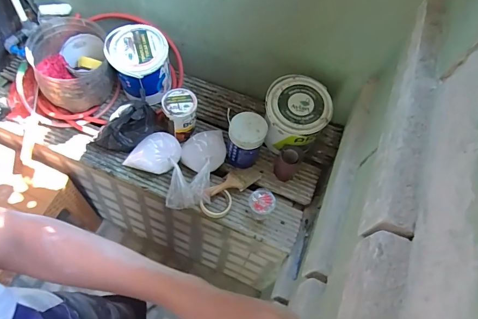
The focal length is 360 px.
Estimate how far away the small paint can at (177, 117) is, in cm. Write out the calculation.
Edges: (181, 87), (181, 142)
Physical span ≈ 17.5 cm
Apparent span = 142 − 87 = 55 px
Distance = focal length × physical span ÷ apparent span = 360 × 17.5 ÷ 55 = 114.5 cm
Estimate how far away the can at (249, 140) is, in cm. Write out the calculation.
Edges: (247, 111), (247, 168)
Physical span ≈ 17.6 cm
Apparent span = 168 − 111 = 57 px
Distance = focal length × physical span ÷ apparent span = 360 × 17.6 ÷ 57 = 111.2 cm
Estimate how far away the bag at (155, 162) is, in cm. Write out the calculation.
Edges: (129, 153), (187, 206)
Physical span ≈ 24.2 cm
Apparent span = √((187 − 129)² + (206 − 153)²) = 79 px
Distance = focal length × physical span ÷ apparent span = 360 × 24.2 ÷ 79 = 110.3 cm
